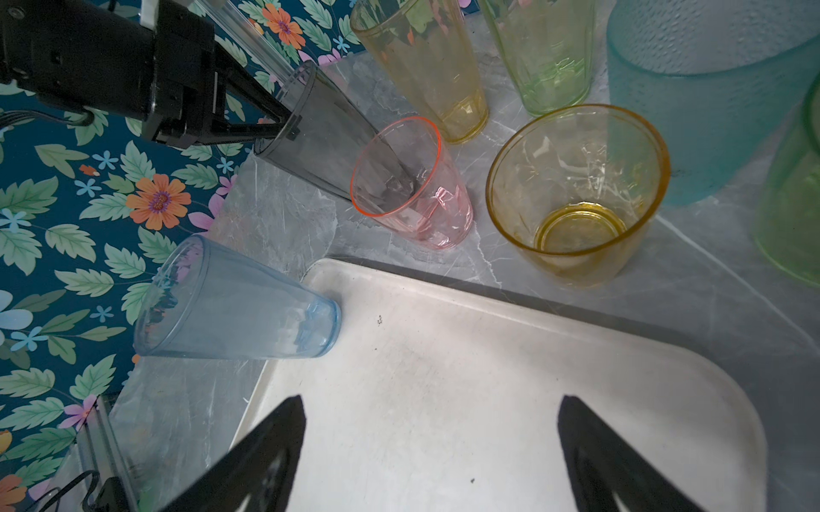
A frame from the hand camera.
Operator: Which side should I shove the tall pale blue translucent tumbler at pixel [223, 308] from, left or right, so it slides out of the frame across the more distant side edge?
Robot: left
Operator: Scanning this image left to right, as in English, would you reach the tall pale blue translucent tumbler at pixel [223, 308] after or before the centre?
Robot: before
